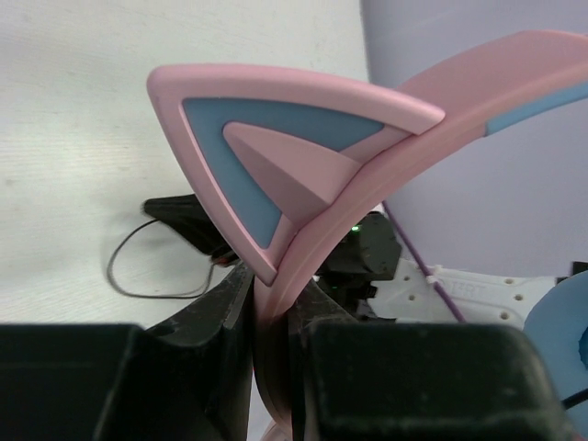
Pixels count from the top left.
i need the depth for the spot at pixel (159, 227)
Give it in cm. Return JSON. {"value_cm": 41.5}
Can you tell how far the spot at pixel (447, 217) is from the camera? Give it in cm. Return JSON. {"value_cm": 77.2}
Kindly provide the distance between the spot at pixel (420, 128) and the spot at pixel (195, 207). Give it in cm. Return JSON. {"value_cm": 29.8}
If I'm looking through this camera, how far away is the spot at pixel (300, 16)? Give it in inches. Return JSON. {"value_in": 23.5}
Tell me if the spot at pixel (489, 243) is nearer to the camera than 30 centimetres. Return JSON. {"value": false}
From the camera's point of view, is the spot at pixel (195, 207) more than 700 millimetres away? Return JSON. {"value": false}
